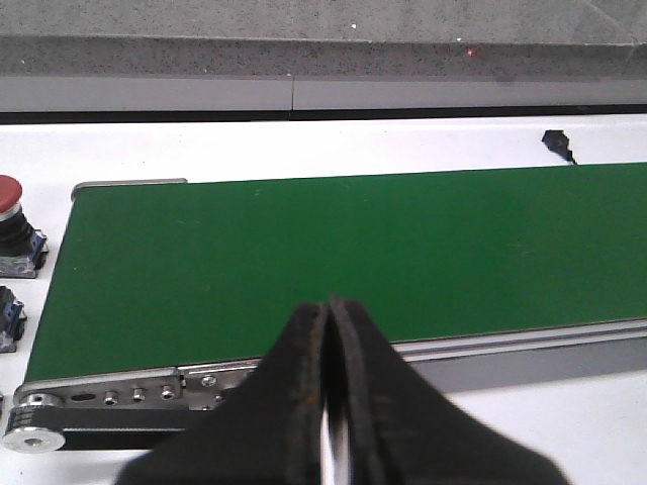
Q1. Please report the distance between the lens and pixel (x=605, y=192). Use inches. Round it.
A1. The depth is 16 inches.

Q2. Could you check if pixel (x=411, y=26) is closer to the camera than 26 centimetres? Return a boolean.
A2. false

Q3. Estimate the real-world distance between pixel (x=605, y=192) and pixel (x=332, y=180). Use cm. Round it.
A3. 22 centimetres or so.

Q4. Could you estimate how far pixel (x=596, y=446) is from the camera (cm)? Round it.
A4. The camera is 33 centimetres from pixel (x=596, y=446).

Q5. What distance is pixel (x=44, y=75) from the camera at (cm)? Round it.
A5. 49 centimetres, roughly.

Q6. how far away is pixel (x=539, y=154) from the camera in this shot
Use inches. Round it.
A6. Pixel (x=539, y=154) sits about 22 inches away.

